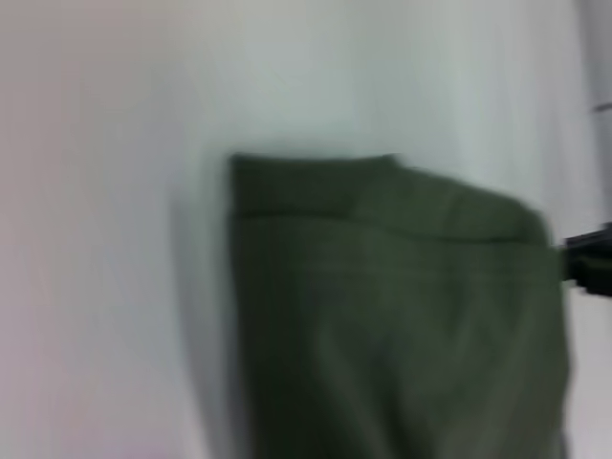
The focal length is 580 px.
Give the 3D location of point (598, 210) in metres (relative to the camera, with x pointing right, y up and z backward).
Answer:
(0.345, 0.026, -0.681)

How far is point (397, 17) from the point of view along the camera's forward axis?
0.344m

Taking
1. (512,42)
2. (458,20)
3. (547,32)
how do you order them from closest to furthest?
(458,20) → (512,42) → (547,32)

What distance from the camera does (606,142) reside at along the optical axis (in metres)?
0.751

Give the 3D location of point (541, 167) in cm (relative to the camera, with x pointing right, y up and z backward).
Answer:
(21.4, 5.8, -52.0)

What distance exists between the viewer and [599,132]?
2.459ft

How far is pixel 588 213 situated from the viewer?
63.9 centimetres

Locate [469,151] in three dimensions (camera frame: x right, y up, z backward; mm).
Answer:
(115, 55, -396)

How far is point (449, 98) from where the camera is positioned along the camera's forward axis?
15.15 inches

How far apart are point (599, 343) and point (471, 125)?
31.9 centimetres

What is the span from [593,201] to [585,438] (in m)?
0.279

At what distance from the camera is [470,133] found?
40.2 cm

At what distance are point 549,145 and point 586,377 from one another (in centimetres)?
21.6

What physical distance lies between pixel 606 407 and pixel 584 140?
0.979 ft

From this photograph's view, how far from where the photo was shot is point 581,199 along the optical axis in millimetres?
623

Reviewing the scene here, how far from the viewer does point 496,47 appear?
0.467 m

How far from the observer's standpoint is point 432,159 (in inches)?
13.88

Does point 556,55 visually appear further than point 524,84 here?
Yes

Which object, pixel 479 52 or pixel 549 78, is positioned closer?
pixel 479 52

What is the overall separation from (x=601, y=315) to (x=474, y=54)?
349 millimetres

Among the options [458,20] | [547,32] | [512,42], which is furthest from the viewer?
[547,32]

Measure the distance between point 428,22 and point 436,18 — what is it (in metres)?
0.013
